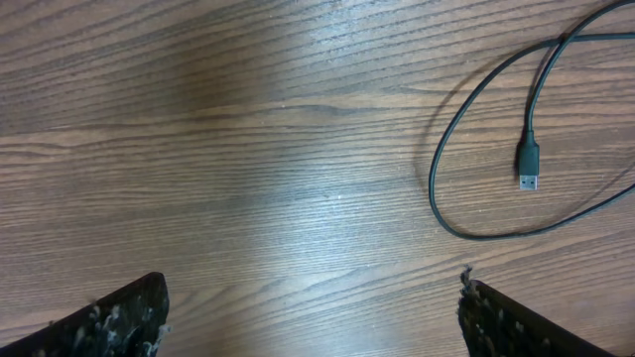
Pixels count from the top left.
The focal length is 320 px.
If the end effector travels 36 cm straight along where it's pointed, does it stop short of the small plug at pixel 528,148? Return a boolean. False
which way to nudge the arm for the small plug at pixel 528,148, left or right Right
